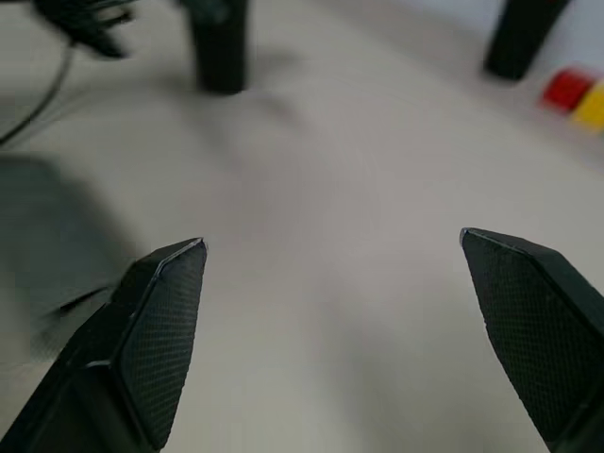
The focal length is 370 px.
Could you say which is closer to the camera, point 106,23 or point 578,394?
point 578,394

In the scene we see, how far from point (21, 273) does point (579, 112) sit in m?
0.575

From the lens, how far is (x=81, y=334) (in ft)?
0.198

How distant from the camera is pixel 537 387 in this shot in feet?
0.231

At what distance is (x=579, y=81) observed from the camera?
0.430 m

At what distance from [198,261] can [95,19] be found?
281 millimetres

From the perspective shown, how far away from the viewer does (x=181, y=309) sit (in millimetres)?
81

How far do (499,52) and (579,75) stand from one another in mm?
96

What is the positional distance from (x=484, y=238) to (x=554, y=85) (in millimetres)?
483

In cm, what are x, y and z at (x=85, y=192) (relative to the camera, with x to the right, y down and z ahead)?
(-17.4, -2.8, 30.2)

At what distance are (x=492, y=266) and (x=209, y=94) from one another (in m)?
0.399

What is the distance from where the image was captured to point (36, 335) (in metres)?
0.218

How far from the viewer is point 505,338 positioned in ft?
0.265

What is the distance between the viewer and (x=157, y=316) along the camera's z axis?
6.9cm

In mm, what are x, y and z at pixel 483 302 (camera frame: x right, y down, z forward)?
(45, 19, 91)

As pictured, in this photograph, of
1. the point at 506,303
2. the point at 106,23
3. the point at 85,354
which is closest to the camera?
the point at 85,354

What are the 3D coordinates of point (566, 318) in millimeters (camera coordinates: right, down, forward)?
(45, 15, 63)

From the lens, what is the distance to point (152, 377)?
0.066m

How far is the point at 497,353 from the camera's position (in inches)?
3.36

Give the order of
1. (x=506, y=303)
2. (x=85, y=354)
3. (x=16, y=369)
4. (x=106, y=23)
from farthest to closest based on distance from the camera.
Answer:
(x=106, y=23) > (x=16, y=369) > (x=506, y=303) > (x=85, y=354)

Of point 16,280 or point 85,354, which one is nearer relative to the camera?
point 85,354
